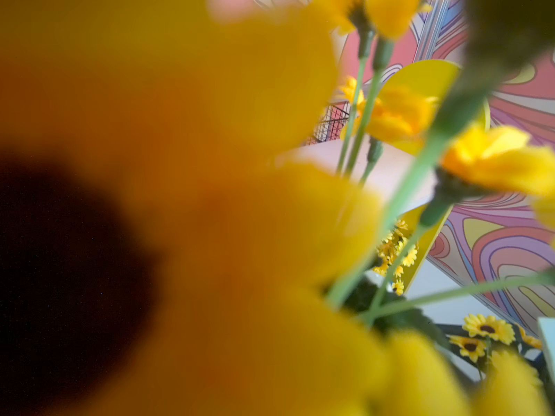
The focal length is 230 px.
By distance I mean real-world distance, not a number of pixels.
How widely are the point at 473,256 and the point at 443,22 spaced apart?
0.637 m

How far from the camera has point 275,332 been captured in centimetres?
6.9

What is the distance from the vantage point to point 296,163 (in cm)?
7.8

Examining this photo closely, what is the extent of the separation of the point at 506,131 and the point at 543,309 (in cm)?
84.6

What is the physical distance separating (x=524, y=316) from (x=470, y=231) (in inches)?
9.42

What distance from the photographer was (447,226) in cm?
76.6

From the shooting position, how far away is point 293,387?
6.6 cm

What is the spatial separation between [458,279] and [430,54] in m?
0.654

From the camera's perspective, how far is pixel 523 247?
605mm

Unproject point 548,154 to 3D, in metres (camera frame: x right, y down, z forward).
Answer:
(0.075, -0.014, 0.065)

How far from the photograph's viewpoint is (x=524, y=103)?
1.765 feet

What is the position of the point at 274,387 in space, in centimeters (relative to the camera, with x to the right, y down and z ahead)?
(-0.1, 4.6, 6.5)

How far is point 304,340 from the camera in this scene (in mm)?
70

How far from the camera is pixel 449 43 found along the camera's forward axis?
2.089 feet

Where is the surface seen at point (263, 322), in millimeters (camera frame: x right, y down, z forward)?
(-4, 32, 69)

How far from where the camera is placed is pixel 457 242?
75.1cm
